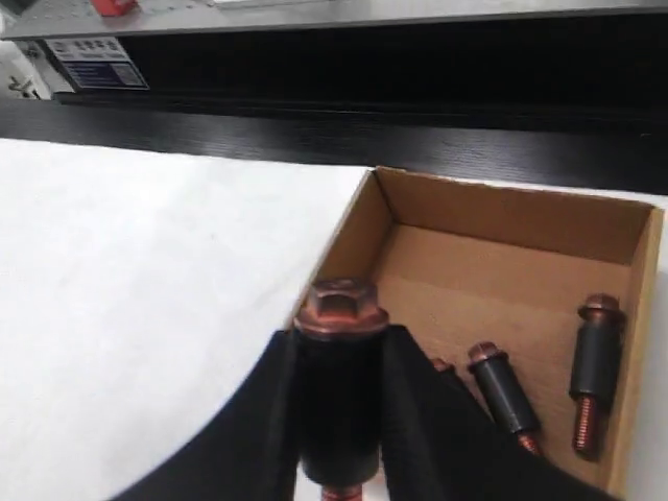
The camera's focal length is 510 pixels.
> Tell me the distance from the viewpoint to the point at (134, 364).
Approx. 318 mm
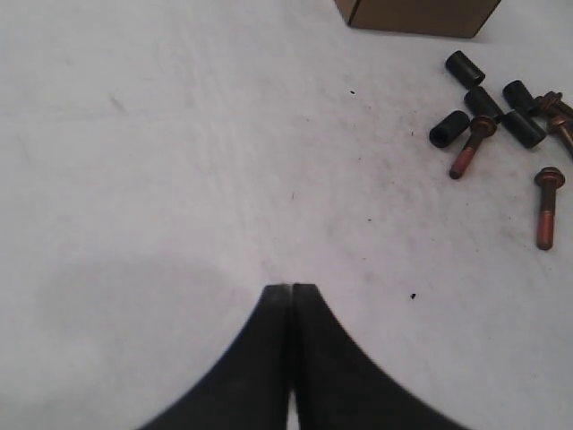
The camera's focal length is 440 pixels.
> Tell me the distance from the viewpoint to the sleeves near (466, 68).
Approx. 391 mm
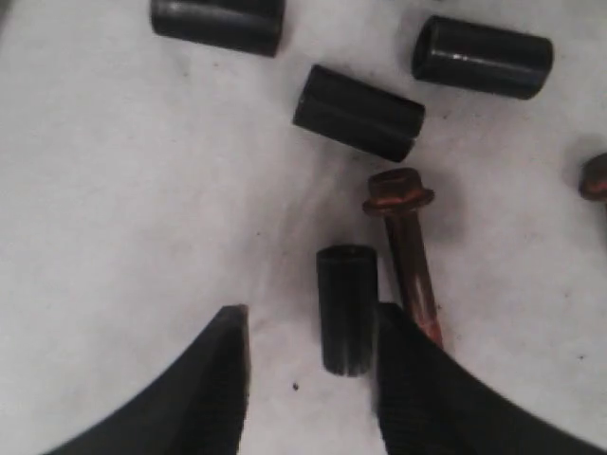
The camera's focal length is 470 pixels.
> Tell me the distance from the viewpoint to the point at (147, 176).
Approx. 137 mm
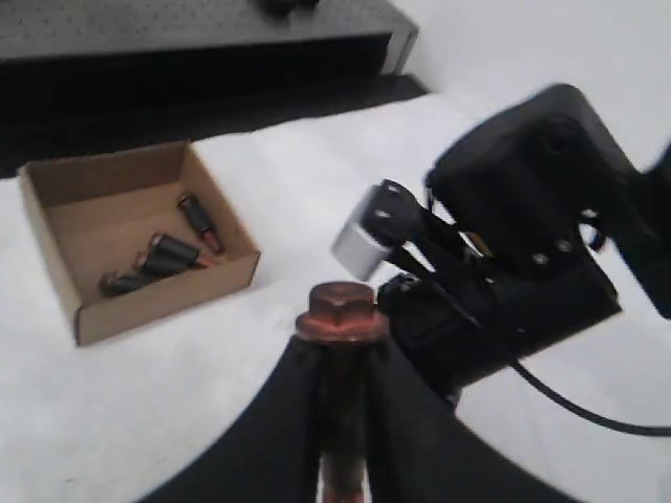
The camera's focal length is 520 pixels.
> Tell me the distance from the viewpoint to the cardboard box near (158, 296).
Approx. 432 mm
